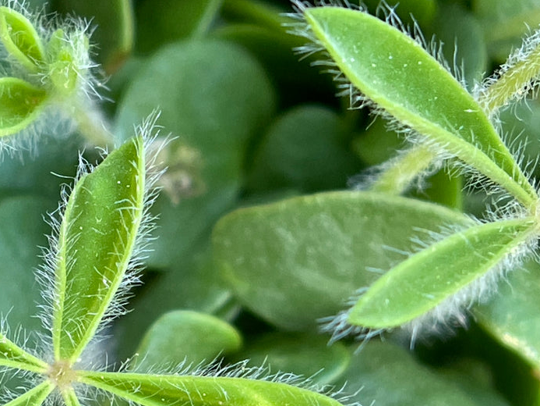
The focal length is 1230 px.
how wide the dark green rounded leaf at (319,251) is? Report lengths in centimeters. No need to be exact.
Close to 1 centimeter.
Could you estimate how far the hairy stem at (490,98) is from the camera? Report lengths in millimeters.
101 millimeters or so.
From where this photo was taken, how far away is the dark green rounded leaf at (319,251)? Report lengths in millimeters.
Depth: 108 millimeters.
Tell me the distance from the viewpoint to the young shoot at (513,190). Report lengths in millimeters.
It's 98 millimeters away.
